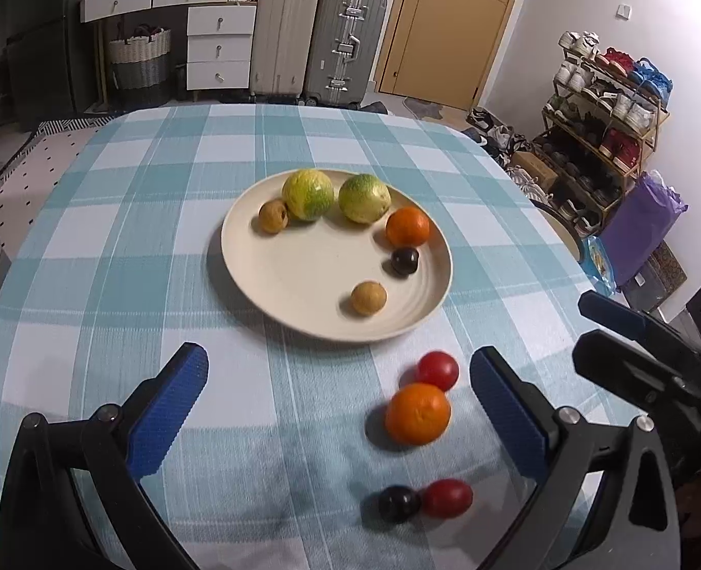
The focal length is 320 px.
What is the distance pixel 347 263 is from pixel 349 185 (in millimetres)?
72

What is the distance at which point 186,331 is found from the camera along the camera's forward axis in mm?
203

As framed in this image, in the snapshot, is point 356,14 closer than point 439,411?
No

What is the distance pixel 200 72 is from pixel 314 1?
0.679m

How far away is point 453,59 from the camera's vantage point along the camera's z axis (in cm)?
181.0

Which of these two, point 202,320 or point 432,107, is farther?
point 432,107

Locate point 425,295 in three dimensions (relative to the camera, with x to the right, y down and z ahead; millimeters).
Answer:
(63, 9, 261)

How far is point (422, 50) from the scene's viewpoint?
5.674 ft

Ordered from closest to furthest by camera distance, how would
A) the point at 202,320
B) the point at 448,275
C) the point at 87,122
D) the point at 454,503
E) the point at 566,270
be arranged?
the point at 454,503 < the point at 202,320 < the point at 448,275 < the point at 566,270 < the point at 87,122

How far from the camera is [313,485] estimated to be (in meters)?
0.162

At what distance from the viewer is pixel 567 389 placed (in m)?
0.238

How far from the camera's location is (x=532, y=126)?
1.732m

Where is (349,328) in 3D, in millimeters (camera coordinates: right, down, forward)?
(-1, 32, 232)

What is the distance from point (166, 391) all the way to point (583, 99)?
2.016 meters

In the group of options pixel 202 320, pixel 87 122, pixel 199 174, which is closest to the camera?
pixel 202 320

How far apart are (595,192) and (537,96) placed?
37.31 inches

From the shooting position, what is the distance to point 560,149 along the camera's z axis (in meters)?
1.366

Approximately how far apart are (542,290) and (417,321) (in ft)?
0.647

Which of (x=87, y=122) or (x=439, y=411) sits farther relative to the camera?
(x=87, y=122)

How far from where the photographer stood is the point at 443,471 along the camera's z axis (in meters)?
0.181

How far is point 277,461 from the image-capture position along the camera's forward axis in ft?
0.546

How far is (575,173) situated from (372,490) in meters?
1.742

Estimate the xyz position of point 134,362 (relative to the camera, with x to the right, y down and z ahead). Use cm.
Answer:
(-14.8, 5.8, 17.6)
